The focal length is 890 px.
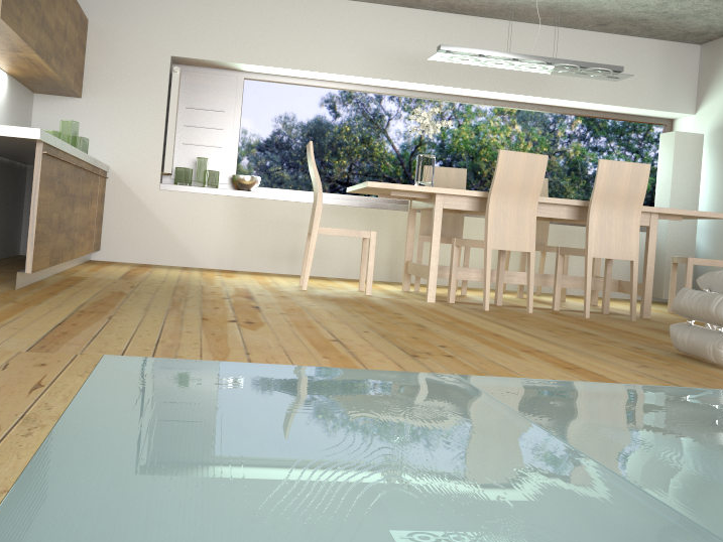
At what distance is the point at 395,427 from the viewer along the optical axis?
206 cm

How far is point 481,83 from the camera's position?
8.00m

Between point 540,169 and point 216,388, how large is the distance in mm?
3800

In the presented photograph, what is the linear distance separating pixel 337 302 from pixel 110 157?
3.14 metres

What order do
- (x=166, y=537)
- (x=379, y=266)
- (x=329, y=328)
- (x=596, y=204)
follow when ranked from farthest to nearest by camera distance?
(x=379, y=266), (x=596, y=204), (x=329, y=328), (x=166, y=537)

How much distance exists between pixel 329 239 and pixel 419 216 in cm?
84

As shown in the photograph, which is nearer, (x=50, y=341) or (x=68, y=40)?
(x=50, y=341)

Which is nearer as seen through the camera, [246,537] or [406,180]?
[246,537]

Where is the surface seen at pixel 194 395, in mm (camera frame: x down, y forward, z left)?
(307, 2232, 414)

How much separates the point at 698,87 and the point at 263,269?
4.42 metres

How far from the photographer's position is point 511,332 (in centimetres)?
440

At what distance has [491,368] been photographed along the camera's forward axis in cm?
314

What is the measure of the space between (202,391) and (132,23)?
5.87m

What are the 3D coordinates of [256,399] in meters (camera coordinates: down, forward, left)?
(0.32, 2.25, 0.26)

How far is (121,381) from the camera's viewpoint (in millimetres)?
2334

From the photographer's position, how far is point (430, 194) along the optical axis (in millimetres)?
6077

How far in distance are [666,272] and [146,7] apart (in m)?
5.08

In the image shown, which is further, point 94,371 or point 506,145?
point 506,145

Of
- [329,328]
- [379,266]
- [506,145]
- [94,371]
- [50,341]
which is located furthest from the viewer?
[506,145]

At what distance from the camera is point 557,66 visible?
21.0 ft

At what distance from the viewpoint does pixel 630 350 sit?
4088 millimetres

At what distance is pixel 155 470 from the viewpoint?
1.56m

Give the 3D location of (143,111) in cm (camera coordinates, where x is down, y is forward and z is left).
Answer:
(-135, 749, 185)
